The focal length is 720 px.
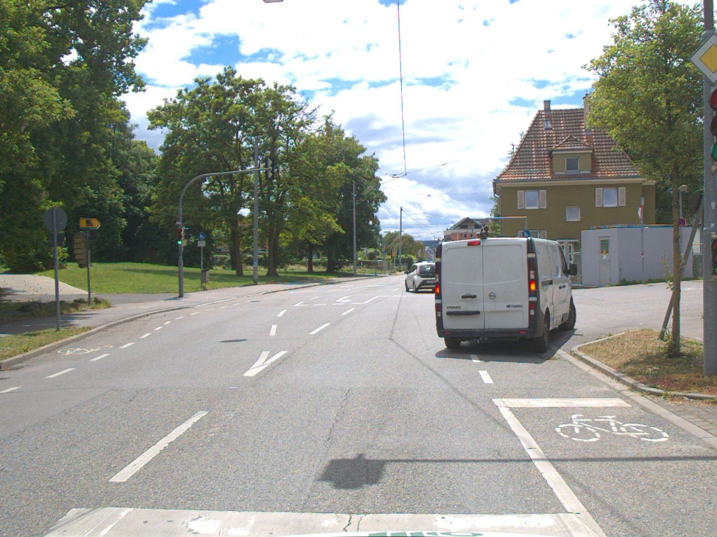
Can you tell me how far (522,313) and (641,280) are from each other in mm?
22829

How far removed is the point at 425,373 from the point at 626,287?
2161cm

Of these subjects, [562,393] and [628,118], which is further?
[628,118]

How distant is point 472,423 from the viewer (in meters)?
7.05

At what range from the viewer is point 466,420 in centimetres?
715

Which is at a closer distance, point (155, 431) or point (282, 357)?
point (155, 431)

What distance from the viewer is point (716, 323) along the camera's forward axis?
48.2 ft

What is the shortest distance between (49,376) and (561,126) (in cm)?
4856

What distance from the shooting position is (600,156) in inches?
2017

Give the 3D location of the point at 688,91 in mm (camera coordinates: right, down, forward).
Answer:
(4829, -2471, 10373)

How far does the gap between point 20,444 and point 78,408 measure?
5.56 ft

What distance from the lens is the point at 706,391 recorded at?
310 inches

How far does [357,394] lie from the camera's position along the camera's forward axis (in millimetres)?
8784

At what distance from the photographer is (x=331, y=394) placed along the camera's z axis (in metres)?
8.70

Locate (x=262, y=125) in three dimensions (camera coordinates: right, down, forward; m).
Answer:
(-7.76, -11.03, 59.03)

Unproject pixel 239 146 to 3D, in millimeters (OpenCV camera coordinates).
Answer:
(-9802, -9623, 60136)

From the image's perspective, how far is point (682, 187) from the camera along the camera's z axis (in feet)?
34.6

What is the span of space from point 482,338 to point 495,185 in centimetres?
4105

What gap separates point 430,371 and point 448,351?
86.9 inches

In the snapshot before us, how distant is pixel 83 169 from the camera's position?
23.8 meters

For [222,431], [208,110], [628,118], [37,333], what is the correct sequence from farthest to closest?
1. [208,110]
2. [37,333]
3. [628,118]
4. [222,431]

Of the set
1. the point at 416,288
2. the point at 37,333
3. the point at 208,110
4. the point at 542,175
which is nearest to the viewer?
the point at 37,333

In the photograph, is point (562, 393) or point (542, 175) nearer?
point (562, 393)
